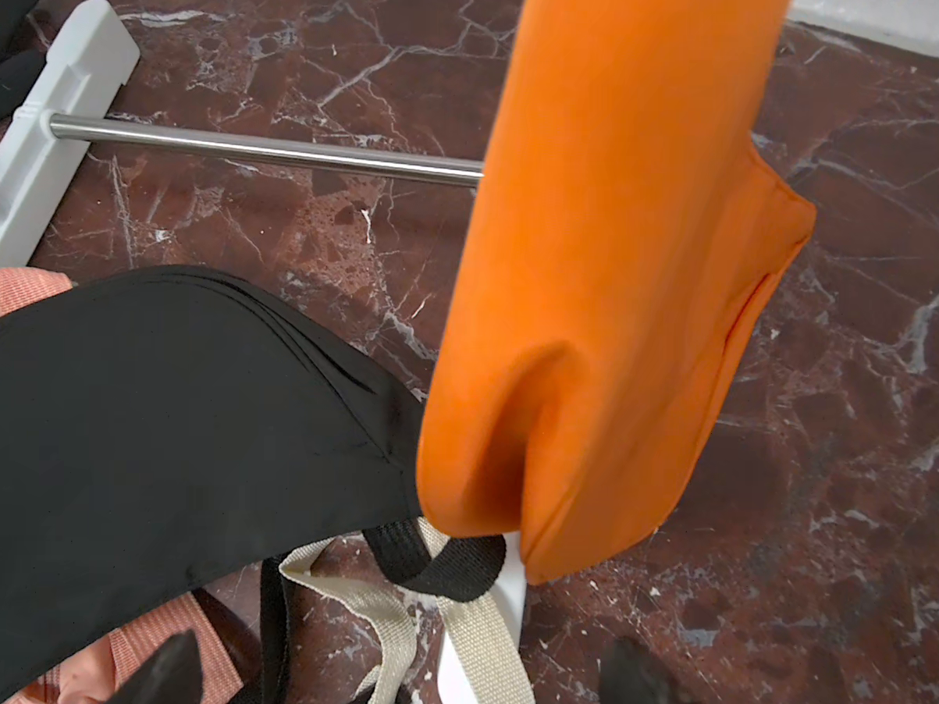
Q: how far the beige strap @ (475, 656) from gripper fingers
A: 14.3 centimetres
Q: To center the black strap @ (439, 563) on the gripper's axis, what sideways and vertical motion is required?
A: right by 1.6 centimetres, down by 7.5 centimetres
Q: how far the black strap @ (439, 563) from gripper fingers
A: 11.9 centimetres
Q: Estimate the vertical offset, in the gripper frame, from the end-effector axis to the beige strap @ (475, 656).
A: down by 11.3 centimetres
